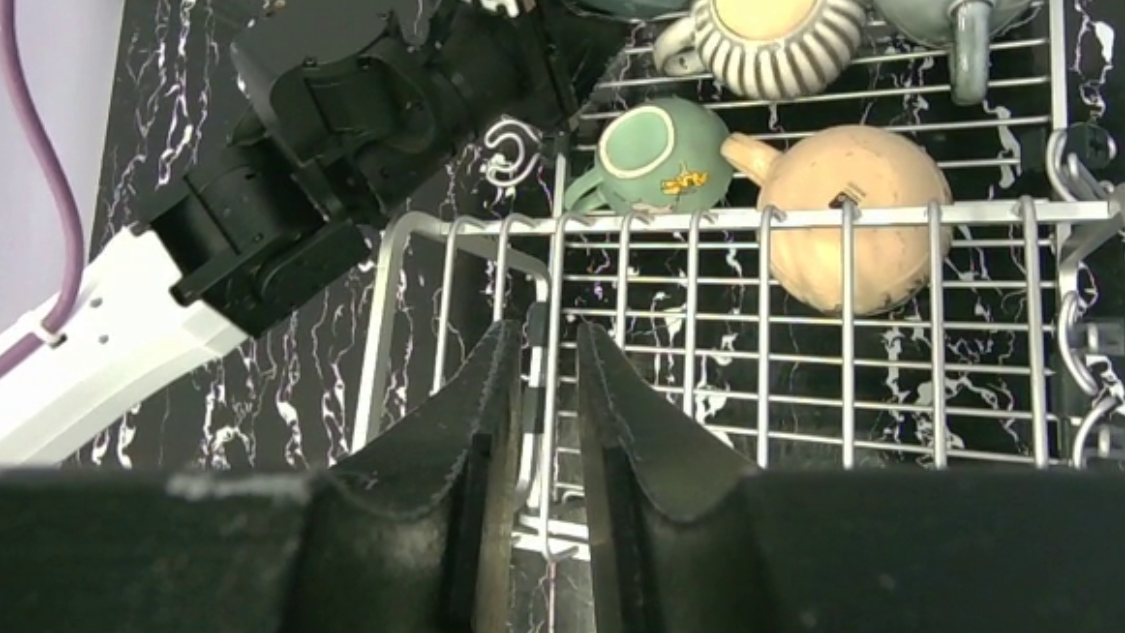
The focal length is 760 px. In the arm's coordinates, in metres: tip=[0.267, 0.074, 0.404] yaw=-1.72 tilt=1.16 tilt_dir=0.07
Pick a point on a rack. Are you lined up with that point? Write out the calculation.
Rack: pixel (703, 219)
Where the gripper would land if lowered straight down: (816, 398)
Gap right in the image ≈ -0.015 m
Gap up in the image ≈ 0.071 m
Image right, in the arm's axes = (cos(yaw), sin(yaw)) = (cos(-1.72), sin(-1.72)) = (-0.149, -0.989)
Image up, in the arm's axes = (-sin(yaw), cos(yaw)) = (0.989, -0.149)
Move = gap right × image right + gap up × image up = -0.015 × (-0.149, -0.989) + 0.071 × (0.989, -0.149) = (0.072, 0.004) m
Target = tip + move = (0.267, 0.074) + (0.072, 0.004) = (0.339, 0.078) m
Length of the move = √(0.072² + 0.004²) = 0.072 m
Lined up (within 0.02 m)? 0.072 ≥ 0.02, so no
